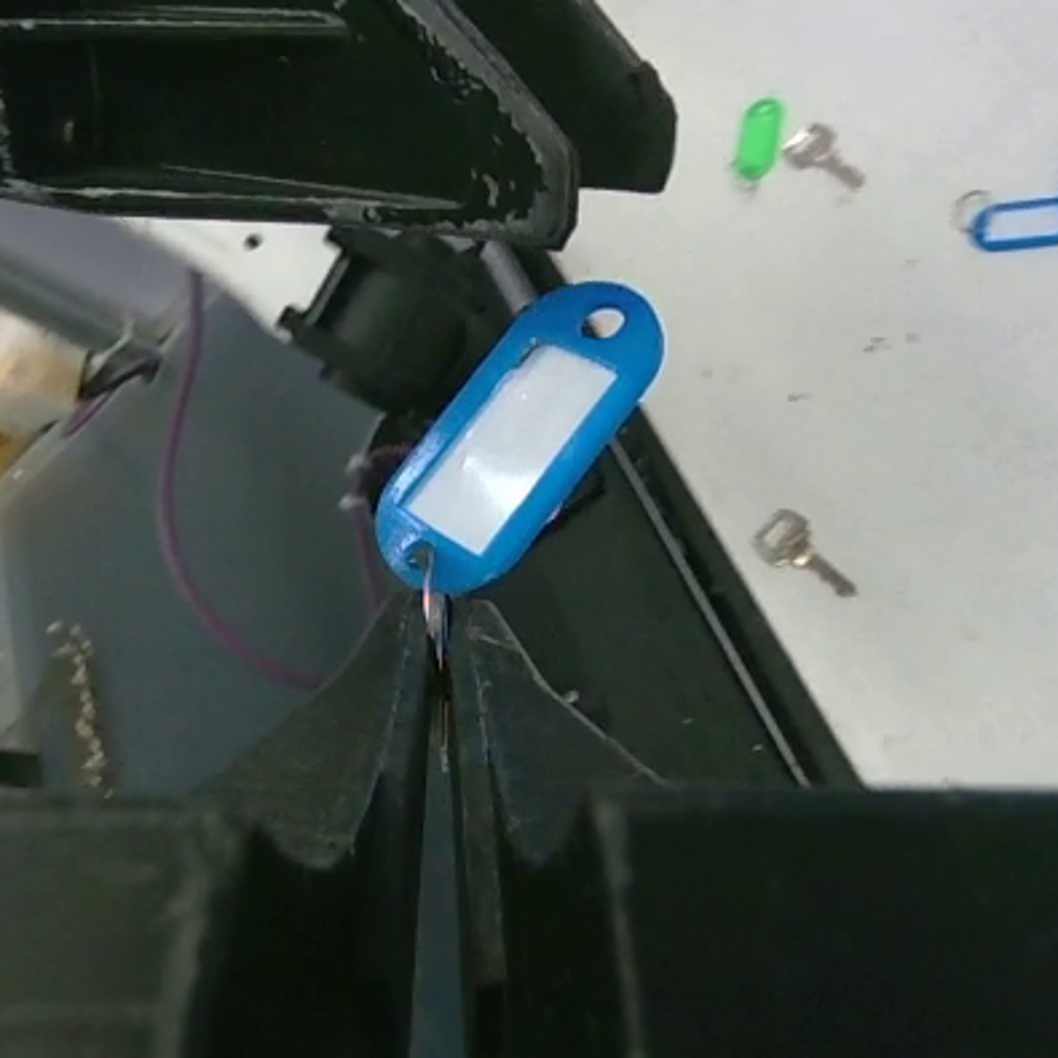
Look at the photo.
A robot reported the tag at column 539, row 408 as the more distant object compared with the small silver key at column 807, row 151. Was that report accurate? No
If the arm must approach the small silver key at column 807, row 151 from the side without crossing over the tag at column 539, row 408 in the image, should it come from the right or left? Right
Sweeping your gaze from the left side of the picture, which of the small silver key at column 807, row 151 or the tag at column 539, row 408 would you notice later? The small silver key
